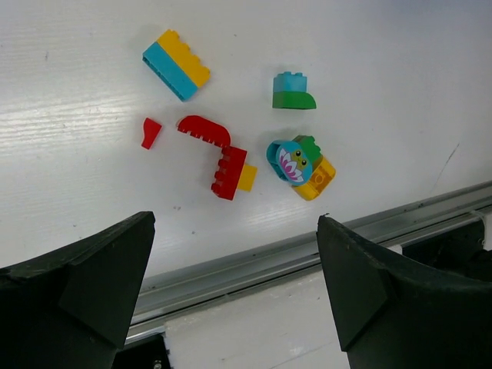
Which horizontal direction in the camera image points from the red-and-yellow block located at (231, 171) toward the red chip located at (151, 131): left or right?
Left

After rotating the image 180 degrees, does the red chip located at (151, 131) appear to the left of the red-and-yellow block located at (231, 171)?
No

Would a small rightward shift of the gripper, as seen by the wrist camera, take it away from or toward the red arch?
Away from

